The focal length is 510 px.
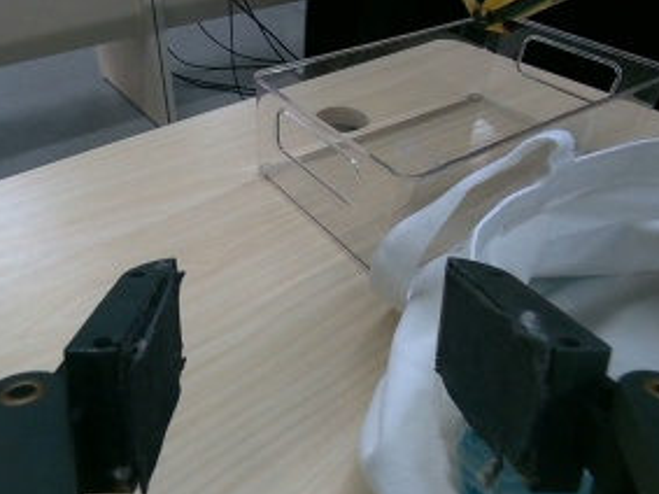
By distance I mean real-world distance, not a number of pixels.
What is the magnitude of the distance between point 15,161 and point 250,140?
1403 millimetres

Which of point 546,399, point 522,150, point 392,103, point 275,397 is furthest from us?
point 392,103

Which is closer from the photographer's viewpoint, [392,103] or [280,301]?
[280,301]

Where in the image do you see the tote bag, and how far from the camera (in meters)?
(590, 236), 0.274 meters

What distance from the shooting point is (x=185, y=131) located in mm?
435

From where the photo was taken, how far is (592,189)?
260 millimetres

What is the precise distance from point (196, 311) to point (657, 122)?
454mm

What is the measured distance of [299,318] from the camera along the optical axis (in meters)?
0.29

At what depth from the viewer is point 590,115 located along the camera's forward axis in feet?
1.16

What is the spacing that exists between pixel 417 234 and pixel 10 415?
7.34 inches

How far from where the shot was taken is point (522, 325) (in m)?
0.08

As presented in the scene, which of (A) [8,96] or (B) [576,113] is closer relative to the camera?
(B) [576,113]

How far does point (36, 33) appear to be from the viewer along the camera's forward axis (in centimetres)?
126.0

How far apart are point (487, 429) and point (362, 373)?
180 millimetres

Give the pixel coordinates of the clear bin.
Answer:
[429, 108]

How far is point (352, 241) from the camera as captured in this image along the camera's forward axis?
1.062ft

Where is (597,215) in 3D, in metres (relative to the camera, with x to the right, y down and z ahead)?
(0.133, -0.016, 0.271)

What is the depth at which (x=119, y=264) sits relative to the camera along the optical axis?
30.7 centimetres

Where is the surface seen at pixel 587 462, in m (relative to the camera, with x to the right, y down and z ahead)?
(0.035, 0.030, 0.073)
